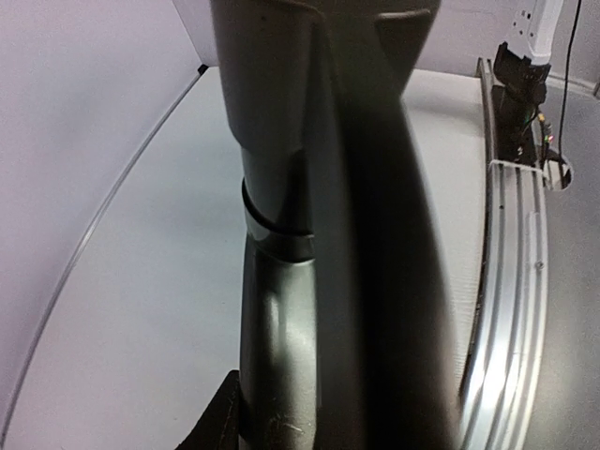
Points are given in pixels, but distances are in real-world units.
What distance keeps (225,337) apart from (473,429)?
1.108 ft

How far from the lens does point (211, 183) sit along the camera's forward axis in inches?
22.37

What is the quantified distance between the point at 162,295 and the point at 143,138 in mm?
446

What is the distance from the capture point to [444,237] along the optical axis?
0.408 m

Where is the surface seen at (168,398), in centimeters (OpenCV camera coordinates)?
(-17.3, 25.2, 37.6)

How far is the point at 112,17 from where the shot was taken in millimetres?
545

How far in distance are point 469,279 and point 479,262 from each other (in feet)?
0.097

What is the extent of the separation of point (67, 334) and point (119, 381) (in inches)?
6.69

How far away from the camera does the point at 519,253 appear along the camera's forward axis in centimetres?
35.5

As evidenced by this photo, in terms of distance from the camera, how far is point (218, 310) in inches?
17.04

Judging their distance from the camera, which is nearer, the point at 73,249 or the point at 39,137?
the point at 39,137

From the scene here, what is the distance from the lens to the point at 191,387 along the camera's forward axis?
380 millimetres

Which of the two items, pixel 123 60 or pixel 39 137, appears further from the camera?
pixel 123 60

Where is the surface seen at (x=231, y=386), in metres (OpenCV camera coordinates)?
(-0.017, 0.046, 0.079)

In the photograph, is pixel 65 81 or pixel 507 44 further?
pixel 65 81

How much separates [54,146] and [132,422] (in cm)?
53.2

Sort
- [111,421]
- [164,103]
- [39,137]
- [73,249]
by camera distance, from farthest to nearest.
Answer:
[164,103], [73,249], [39,137], [111,421]

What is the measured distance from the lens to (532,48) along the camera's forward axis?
30.9 centimetres

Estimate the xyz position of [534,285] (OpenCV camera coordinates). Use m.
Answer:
(0.316, 0.086, 0.327)

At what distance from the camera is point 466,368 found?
1.027 ft

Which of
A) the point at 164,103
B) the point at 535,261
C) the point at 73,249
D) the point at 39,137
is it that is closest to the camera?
the point at 535,261

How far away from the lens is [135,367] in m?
0.411

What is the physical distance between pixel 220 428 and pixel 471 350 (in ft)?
1.204
